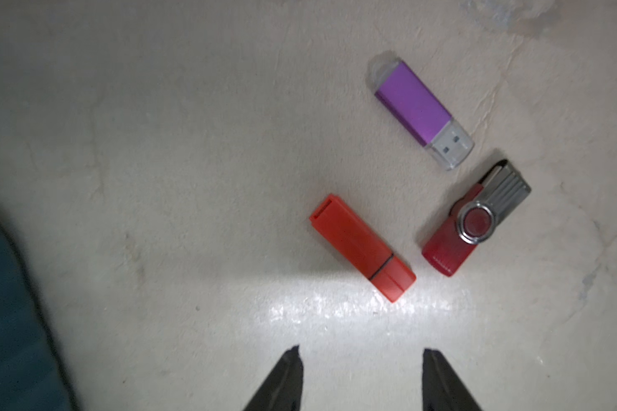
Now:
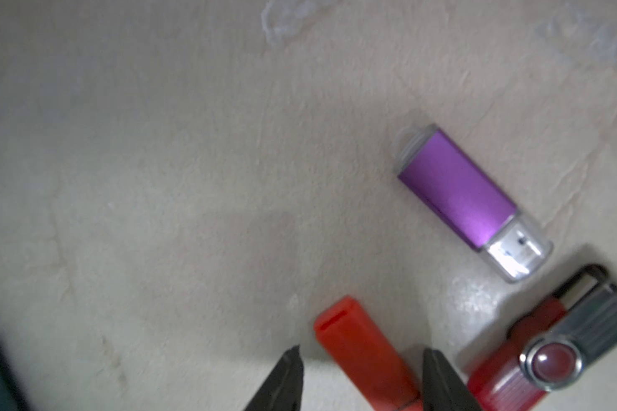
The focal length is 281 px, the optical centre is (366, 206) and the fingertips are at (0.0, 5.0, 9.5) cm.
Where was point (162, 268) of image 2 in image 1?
[188, 168]
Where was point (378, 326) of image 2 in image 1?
[359, 214]
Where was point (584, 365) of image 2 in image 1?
[495, 223]
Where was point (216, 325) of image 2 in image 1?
[231, 217]
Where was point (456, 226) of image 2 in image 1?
[413, 129]
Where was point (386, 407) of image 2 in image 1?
[370, 270]
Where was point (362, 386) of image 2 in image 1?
[349, 257]
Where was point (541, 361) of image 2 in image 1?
[468, 221]
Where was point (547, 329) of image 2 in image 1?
[472, 199]
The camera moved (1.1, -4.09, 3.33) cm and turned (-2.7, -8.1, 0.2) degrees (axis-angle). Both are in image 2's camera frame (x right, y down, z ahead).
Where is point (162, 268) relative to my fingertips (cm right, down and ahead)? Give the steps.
Same point in image 1: (188, 168)
Lens distortion: small
Corrected for the turn = (188, 168) rotated by (2.7, 8.1, -0.2) degrees = (238, 158)
Shift in y = 158 - 268 = -110 px
Pixels from centre = 158 - 206 = -48 px
Depth = (focal length * move down - pixels from centre * move ahead) / shift = (281 * (-4.09) - (-48) * 3.33) / (-110) = (-1149.29 - (-159.84)) / (-110) = -989.45 / (-110) = 9.0 cm
Right of the camera = (x - centre x) * depth / focal length = (162 - 366) * 9.0 / 281 = -6.5 cm
Down from the camera = (y - centre y) * depth / focal length = (268 - 206) * 9.0 / 281 = 2.0 cm
From the fingertips = (right, down, depth) - fingertips = (-6.5, 2.0, 9.0) - (0.0, 5.0, 9.5) = (-6.5, -3.0, -0.5) cm
Is that point where the fingertips would close? no
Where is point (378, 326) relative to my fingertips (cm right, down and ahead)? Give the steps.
Same point in image 1: (359, 214)
Lens distortion: small
Corrected for the turn = (359, 214) rotated by (2.7, 8.1, -0.2) degrees = (399, 201)
Shift in y = 201 - 326 = -125 px
Pixels from centre = 201 - 206 = -5 px
Depth = (focal length * move down - pixels from centre * move ahead) / shift = (281 * (-4.09) - (-5) * 3.33) / (-125) = (-1149.29 - (-16.65)) / (-125) = -1132.64 / (-125) = 9.1 cm
Right of the camera ≈ 0.4 cm
Down from the camera ≈ 3.6 cm
From the fingertips = (right, down, depth) - fingertips = (0.4, 3.6, 9.1) - (0.0, 5.0, 9.5) = (0.4, -1.4, -0.4) cm
Is that point where the fingertips would close? maybe
